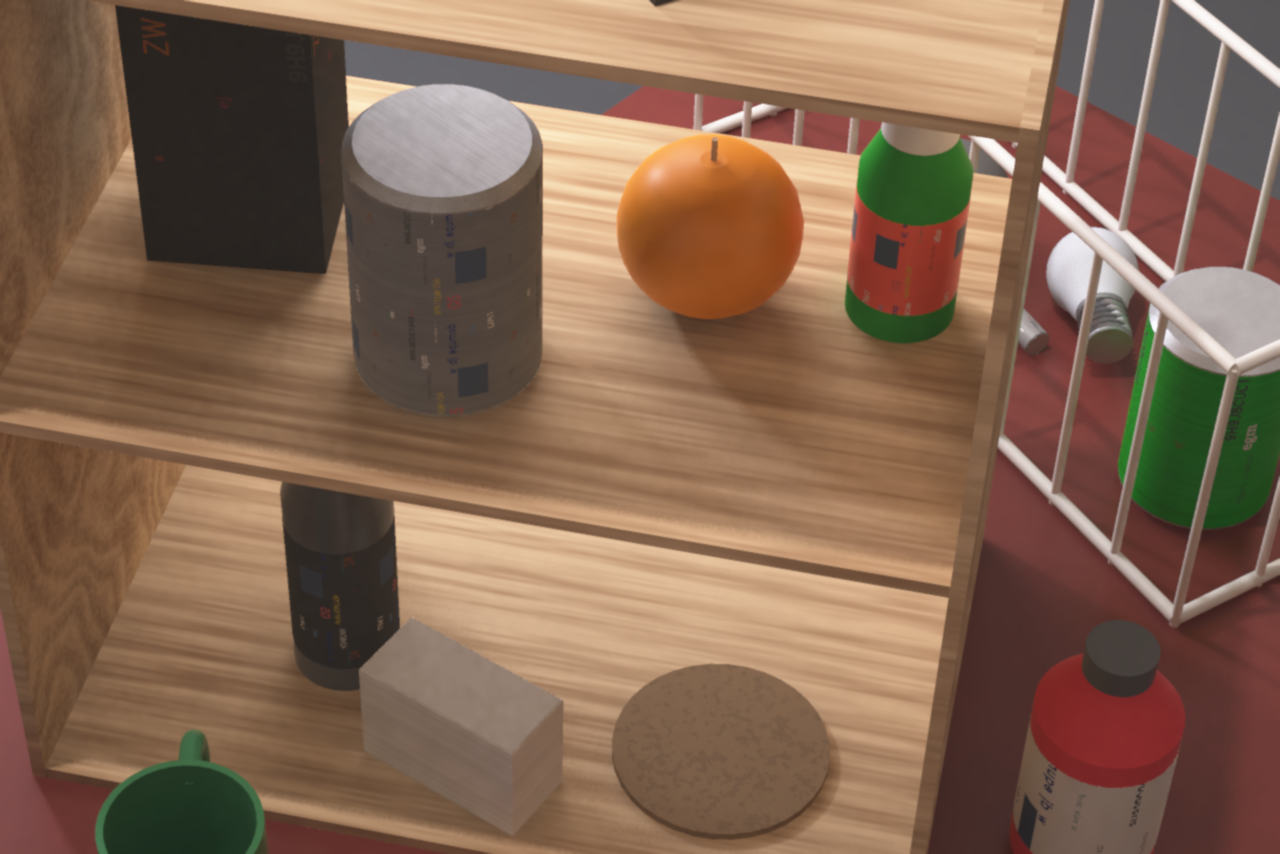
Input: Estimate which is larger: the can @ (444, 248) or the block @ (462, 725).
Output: can
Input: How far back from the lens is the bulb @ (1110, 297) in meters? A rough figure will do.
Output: 1.4
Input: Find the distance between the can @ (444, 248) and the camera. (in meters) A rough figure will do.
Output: 1.0
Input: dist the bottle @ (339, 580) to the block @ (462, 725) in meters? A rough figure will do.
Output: 0.1
